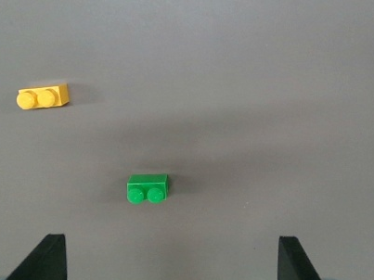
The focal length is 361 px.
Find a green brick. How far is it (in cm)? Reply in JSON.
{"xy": [147, 188], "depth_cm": 57.5}
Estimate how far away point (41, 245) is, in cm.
20.4
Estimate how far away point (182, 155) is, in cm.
61.1
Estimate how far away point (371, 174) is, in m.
0.623
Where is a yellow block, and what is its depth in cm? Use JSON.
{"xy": [43, 97], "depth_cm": 53.4}
